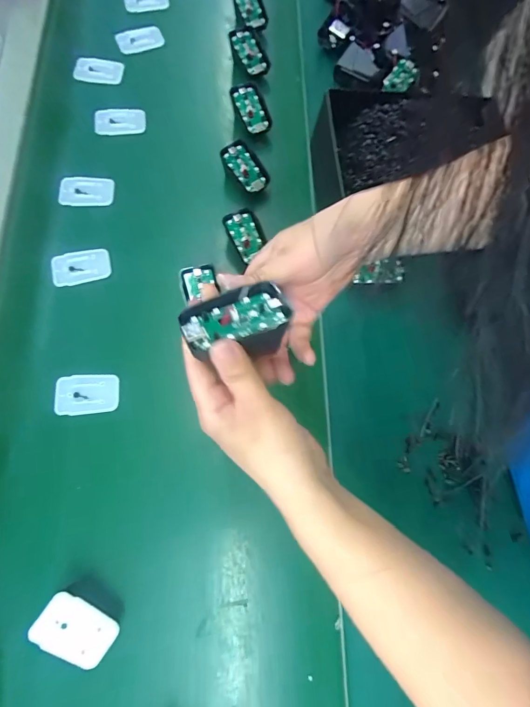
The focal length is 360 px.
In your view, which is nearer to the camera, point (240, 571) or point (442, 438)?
point (240, 571)

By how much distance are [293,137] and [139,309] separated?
0.398m

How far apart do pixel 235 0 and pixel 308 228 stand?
0.558 meters

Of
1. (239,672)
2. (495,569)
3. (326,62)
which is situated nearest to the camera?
(239,672)

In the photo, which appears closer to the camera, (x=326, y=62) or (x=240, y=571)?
(x=240, y=571)

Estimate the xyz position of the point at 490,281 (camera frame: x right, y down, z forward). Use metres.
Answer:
(0.269, -0.086, 0.434)

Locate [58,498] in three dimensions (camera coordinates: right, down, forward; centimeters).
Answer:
(-25.8, 18.1, 45.2)

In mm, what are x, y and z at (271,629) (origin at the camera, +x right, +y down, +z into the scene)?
(6, 283, 371)

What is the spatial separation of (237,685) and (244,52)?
786 mm

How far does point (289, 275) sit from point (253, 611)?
339 millimetres

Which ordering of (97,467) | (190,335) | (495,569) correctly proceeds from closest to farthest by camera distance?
1. (190,335)
2. (495,569)
3. (97,467)

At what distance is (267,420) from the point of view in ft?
0.712

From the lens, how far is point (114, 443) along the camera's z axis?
49.4 cm

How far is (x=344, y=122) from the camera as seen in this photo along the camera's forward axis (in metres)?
0.452

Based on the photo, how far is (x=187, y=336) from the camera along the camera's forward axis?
0.225 m

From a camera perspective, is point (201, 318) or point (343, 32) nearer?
point (201, 318)

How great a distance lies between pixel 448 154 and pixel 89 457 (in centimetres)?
58.2

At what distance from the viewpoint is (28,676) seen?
358 mm

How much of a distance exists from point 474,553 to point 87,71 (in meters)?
0.815

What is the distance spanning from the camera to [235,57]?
53.9cm

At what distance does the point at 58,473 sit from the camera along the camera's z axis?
465 mm

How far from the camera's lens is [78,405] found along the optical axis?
1.346 ft

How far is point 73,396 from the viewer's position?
412 mm
